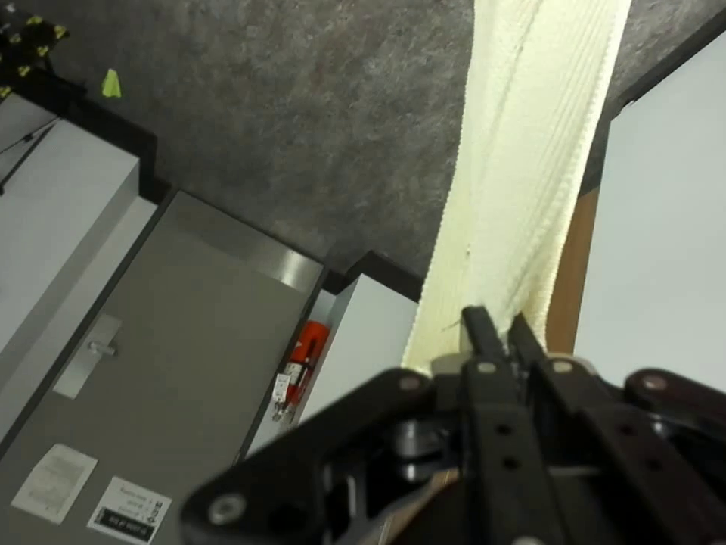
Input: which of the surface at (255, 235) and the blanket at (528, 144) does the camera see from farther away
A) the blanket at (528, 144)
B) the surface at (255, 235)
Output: B) the surface at (255, 235)
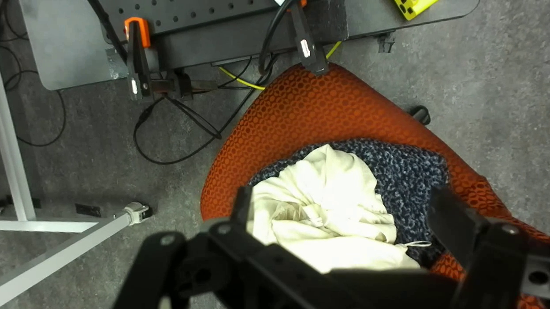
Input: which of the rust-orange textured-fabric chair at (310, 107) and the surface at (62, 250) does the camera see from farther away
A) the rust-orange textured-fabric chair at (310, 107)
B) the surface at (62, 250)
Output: B) the surface at (62, 250)
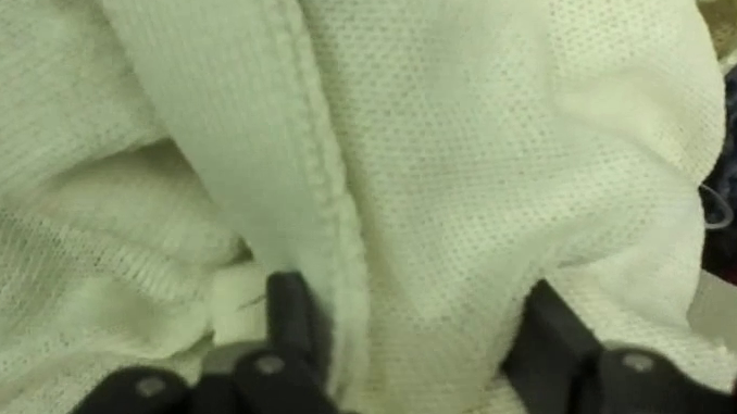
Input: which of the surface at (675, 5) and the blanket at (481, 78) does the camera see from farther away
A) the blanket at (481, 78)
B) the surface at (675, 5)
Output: B) the surface at (675, 5)
